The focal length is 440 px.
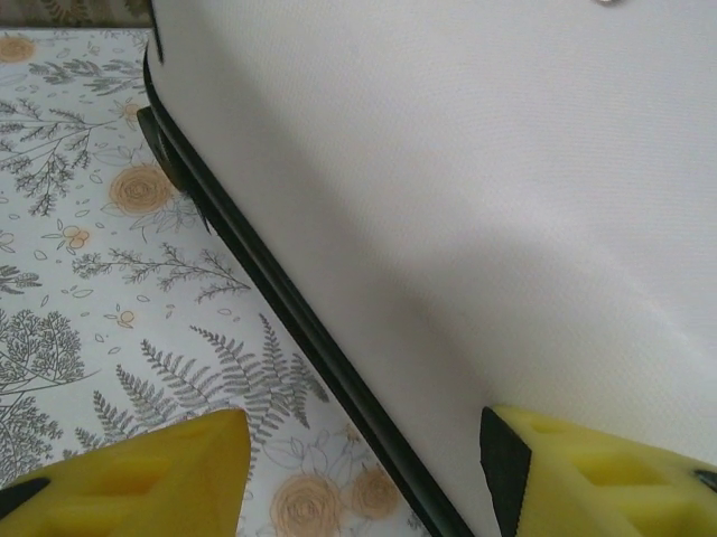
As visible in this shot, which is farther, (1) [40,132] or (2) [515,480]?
(1) [40,132]

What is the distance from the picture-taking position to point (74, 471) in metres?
0.066

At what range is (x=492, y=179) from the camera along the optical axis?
0.271 ft

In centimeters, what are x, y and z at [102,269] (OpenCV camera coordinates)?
(-16.8, 0.0, 28.1)

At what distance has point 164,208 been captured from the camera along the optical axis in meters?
0.304

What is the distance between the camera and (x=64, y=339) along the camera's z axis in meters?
0.260

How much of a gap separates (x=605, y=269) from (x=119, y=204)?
0.309 m

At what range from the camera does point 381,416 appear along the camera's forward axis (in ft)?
0.392

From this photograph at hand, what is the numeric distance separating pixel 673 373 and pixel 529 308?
26 mm

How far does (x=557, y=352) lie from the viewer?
7.9cm

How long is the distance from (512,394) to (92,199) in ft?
1.020

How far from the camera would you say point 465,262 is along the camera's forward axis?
0.082m

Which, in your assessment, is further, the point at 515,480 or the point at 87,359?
the point at 87,359

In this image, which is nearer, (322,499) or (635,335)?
(635,335)

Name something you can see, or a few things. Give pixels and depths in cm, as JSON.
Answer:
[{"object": "white shell", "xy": [471, 190], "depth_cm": 8.3}]

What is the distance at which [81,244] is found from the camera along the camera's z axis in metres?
0.284

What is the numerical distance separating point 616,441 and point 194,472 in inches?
2.70

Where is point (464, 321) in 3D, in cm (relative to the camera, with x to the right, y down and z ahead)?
(2.0, 1.0, 8.5)
